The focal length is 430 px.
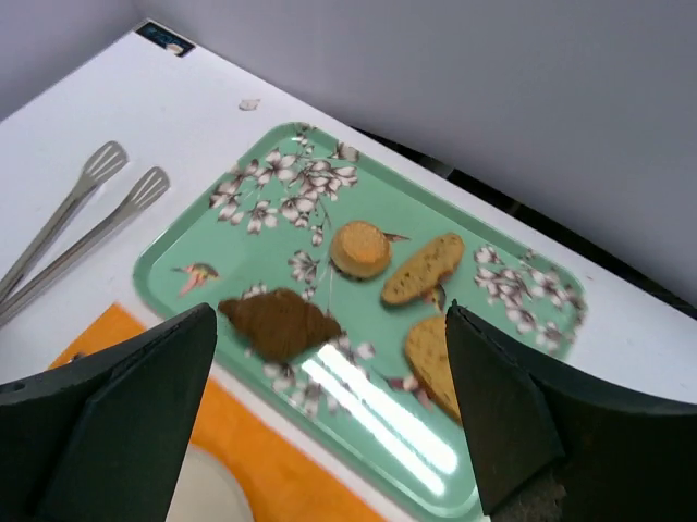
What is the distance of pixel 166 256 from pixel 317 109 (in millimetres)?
302

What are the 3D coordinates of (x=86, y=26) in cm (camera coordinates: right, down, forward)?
(-41.6, -38.3, 66.9)

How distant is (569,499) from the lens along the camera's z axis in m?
0.072

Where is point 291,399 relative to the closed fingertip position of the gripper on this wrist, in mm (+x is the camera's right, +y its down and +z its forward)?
(-52, 118, 284)

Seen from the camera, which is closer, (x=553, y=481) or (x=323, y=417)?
(x=553, y=481)

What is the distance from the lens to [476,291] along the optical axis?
48.4cm

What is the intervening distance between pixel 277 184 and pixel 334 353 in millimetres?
234

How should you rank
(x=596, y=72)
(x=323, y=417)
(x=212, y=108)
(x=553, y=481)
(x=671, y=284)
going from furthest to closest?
(x=212, y=108) → (x=671, y=284) → (x=323, y=417) → (x=596, y=72) → (x=553, y=481)

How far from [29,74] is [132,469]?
0.776 m

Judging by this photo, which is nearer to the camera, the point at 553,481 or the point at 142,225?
the point at 553,481

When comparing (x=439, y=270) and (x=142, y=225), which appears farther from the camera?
(x=142, y=225)

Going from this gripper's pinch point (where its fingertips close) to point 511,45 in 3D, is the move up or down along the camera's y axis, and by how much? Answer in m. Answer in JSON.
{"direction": "up", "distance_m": 0.219}

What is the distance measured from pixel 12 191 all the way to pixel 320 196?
0.401 m

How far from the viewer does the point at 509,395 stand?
0.095m

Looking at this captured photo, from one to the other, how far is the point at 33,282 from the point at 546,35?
0.591 metres

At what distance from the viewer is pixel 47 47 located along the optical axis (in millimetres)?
638

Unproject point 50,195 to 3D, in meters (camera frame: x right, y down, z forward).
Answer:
(-0.385, -0.094, 0.545)

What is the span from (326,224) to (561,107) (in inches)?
10.95

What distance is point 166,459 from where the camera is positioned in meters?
0.107

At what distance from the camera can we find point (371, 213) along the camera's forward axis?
0.530 meters

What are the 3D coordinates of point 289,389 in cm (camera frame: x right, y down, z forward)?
(-6.1, 12.6, 43.8)

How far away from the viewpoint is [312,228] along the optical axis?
52.0 cm

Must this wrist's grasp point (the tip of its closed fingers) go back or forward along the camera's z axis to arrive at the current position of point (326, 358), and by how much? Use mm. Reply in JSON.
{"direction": "forward", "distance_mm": 302}

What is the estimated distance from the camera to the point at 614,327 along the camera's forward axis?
467 millimetres

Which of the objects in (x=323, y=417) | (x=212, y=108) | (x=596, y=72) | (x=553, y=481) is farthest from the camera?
(x=212, y=108)

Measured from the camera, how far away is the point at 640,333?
465 millimetres

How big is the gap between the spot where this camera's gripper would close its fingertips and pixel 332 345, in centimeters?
31.6
